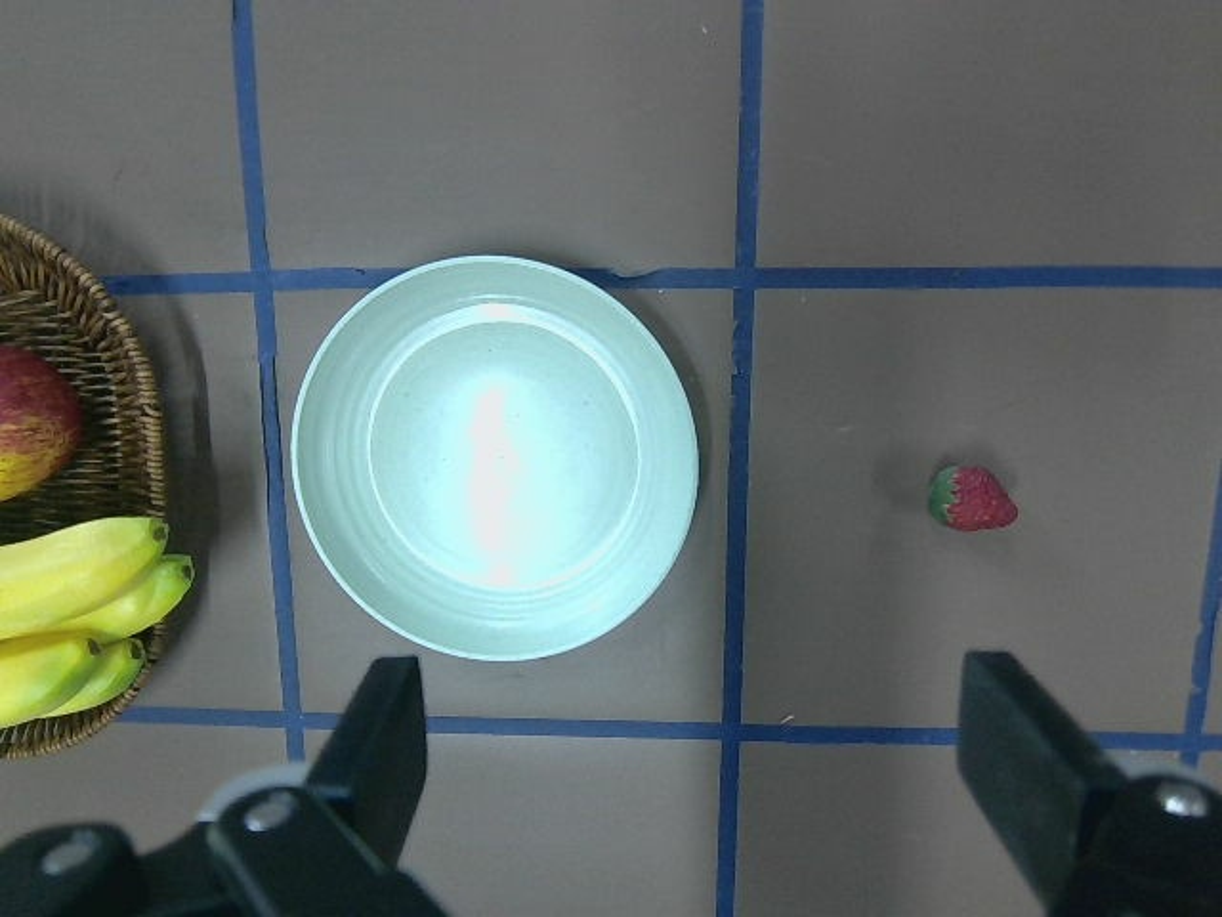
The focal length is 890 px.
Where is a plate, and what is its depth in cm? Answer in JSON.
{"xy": [499, 463], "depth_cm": 44.4}
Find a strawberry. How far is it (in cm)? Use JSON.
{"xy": [969, 501], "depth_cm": 41.4}
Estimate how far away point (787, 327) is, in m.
0.43
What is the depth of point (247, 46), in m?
0.42
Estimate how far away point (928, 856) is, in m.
0.48
